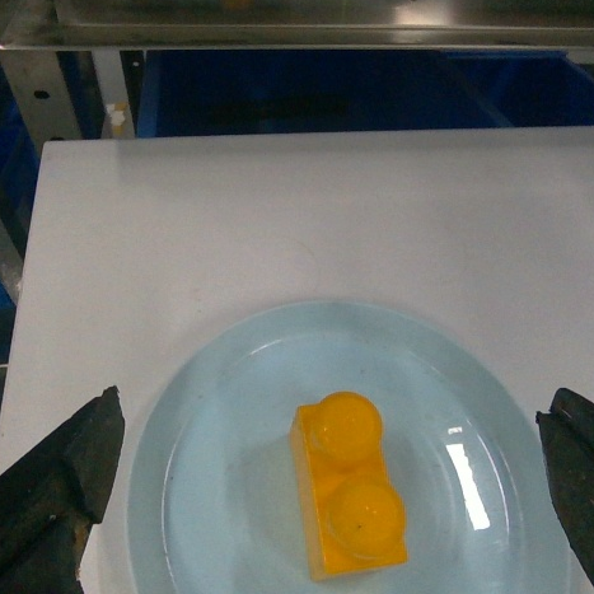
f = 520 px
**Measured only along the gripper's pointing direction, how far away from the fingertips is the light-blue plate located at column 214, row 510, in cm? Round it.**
about 7 centimeters

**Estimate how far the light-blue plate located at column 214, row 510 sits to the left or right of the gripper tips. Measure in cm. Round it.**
left 4 centimeters

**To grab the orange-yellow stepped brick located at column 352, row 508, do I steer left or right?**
right

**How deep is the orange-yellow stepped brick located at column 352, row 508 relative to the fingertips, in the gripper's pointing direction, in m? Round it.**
about 0.04 meters

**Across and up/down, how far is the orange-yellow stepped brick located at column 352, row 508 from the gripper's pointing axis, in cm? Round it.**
right 1 centimeter, down 7 centimeters

